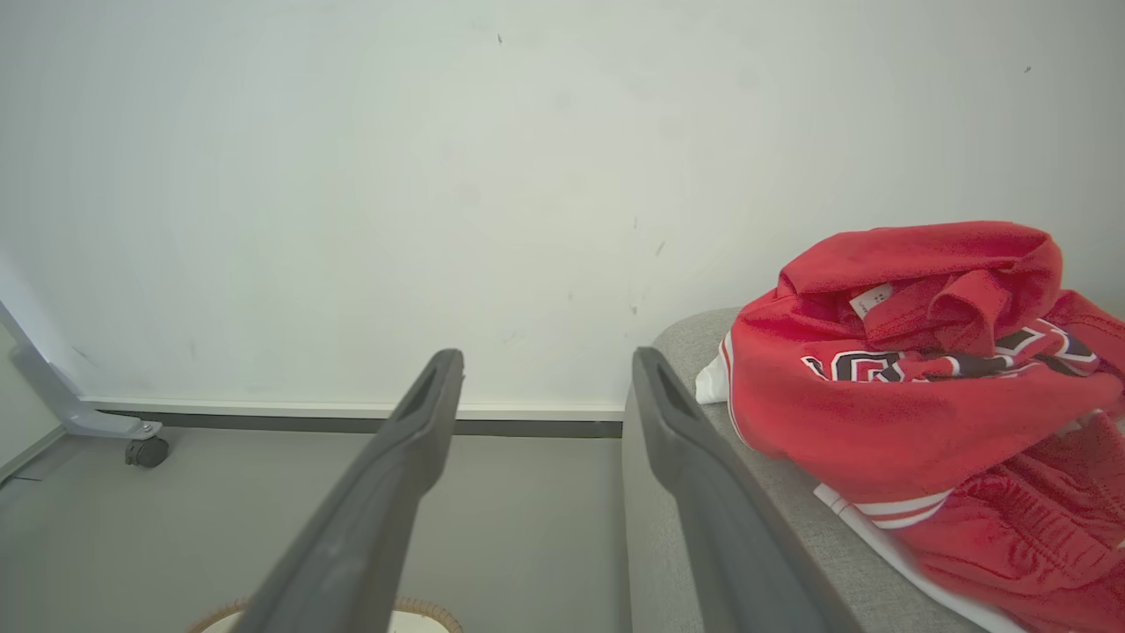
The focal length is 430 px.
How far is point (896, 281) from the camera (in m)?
0.220
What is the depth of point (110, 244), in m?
0.615
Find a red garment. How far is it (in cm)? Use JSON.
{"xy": [939, 401], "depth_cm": 16.7}
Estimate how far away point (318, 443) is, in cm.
77.5
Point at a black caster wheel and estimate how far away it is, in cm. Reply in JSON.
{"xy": [146, 451], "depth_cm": 71.9}
